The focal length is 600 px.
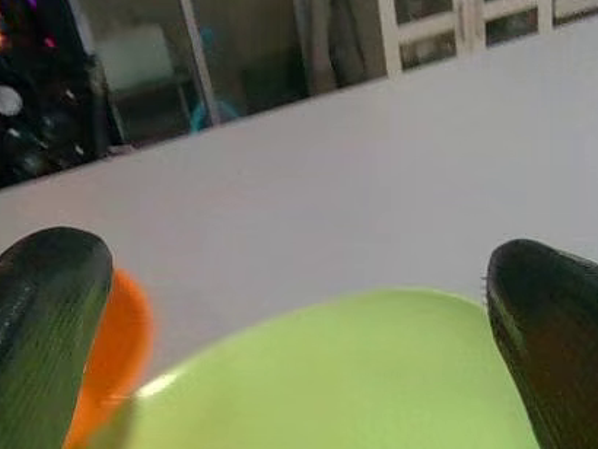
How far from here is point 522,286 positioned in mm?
94

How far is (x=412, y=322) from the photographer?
0.316 m

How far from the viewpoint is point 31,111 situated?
93.6 cm

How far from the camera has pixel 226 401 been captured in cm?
29.4

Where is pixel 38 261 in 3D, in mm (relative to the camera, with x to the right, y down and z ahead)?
(-36, 5, 79)

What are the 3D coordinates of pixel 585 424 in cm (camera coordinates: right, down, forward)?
(3.6, 2.5, 7.8)

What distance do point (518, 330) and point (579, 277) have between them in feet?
0.049

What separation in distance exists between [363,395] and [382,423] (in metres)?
0.019

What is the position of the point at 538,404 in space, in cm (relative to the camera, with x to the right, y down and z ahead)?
(3.4, 2.6, 8.9)

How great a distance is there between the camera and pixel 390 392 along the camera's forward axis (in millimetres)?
282

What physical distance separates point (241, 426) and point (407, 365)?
0.277ft

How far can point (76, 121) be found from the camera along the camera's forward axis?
3.169 ft

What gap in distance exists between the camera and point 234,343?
32.7 centimetres

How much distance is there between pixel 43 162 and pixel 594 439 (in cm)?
99.2

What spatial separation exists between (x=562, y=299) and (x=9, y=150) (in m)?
1.007

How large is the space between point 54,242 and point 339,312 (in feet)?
0.848

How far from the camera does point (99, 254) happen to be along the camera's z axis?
9.6 centimetres

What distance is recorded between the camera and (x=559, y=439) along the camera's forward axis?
0.084 meters
